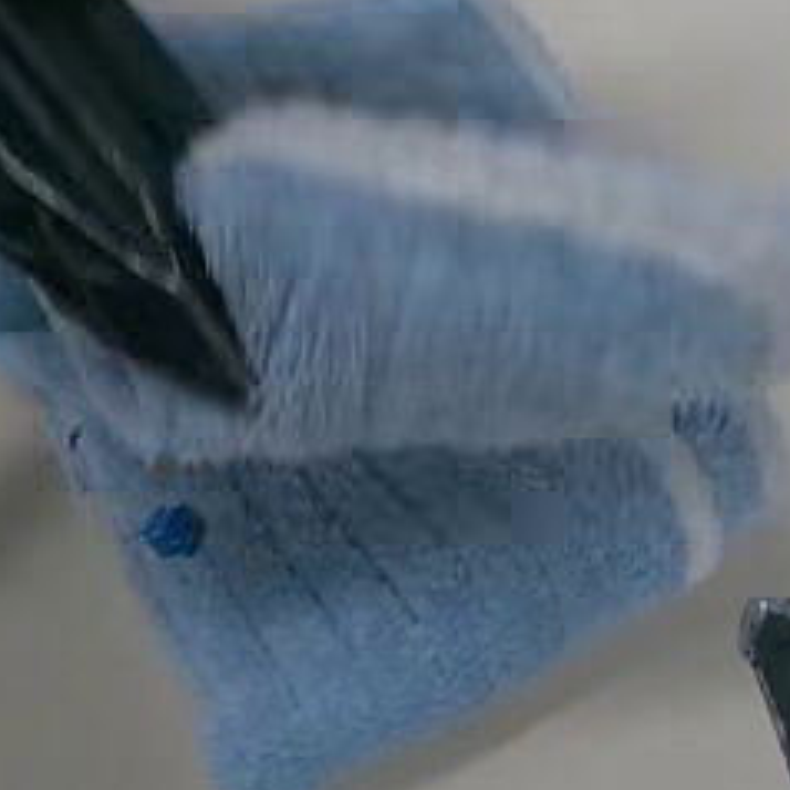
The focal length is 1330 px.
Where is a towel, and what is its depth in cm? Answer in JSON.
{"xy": [516, 326], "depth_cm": 15.8}
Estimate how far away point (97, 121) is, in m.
0.157
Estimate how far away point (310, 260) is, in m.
0.156
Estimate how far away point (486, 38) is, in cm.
29.2
